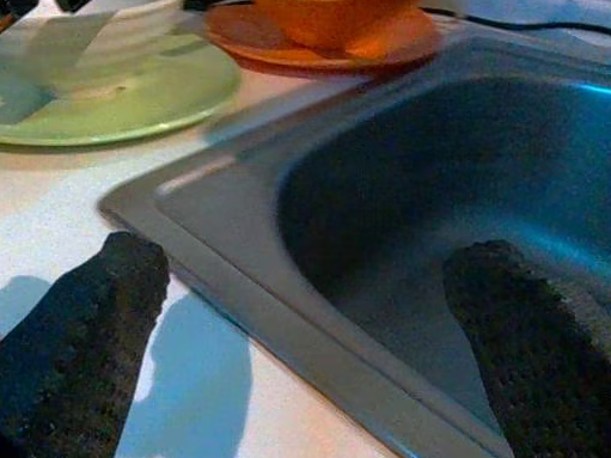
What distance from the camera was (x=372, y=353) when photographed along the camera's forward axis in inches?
6.77

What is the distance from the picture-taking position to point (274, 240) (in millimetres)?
222

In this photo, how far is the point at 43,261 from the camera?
20.1 centimetres

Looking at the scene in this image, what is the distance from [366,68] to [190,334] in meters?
0.280

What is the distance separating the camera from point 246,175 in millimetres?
262

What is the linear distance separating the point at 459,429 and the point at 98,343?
120 mm

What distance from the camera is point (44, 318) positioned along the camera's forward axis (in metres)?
0.066

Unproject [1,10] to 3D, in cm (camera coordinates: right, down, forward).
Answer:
(-13.6, -9.8, 20.3)

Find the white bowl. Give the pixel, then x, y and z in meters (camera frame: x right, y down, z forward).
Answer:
[116, 34], at (-0.114, -0.117, 0.278)

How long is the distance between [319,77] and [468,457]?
0.302 meters

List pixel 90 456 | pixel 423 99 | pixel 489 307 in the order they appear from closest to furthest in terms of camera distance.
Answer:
1. pixel 90 456
2. pixel 489 307
3. pixel 423 99

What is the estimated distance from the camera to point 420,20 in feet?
1.402

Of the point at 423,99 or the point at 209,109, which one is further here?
the point at 423,99

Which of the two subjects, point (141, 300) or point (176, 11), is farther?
point (176, 11)

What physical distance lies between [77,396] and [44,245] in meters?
0.169

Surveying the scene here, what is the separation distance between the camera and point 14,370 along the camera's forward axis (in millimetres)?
59

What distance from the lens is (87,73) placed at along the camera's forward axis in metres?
0.295

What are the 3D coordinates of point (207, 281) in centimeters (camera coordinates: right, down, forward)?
(-4.0, 2.1, 19.4)
